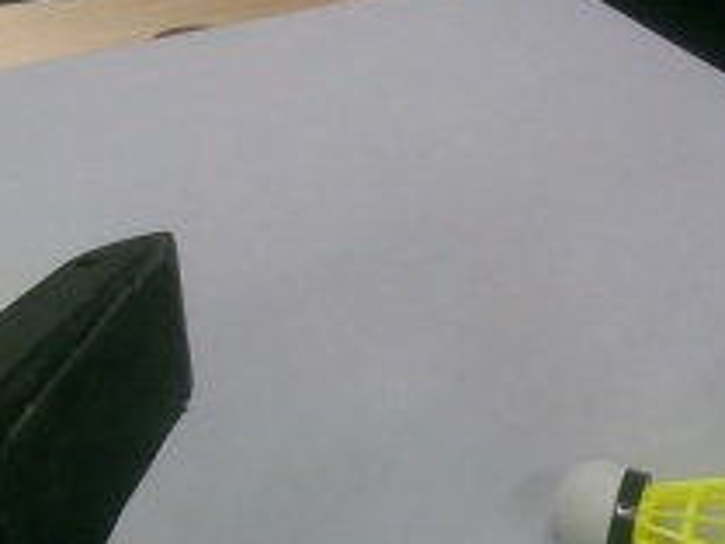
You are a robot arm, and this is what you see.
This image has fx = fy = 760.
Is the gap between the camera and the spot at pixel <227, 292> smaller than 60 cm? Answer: yes
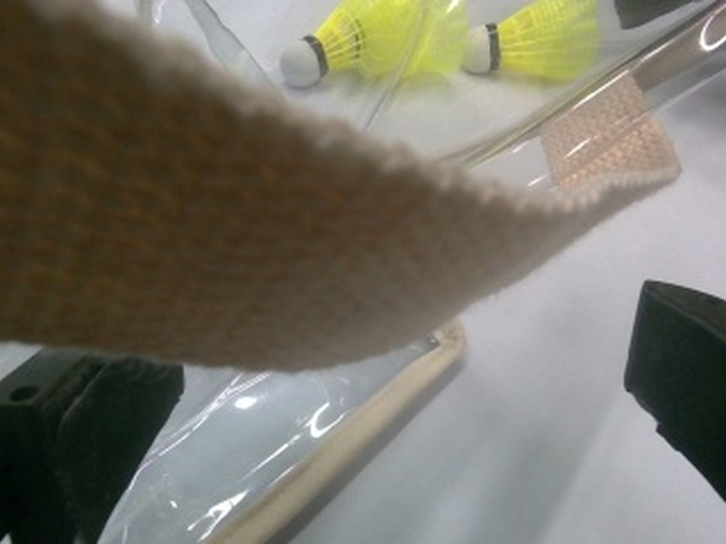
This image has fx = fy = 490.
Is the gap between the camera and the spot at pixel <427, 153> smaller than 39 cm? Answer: yes
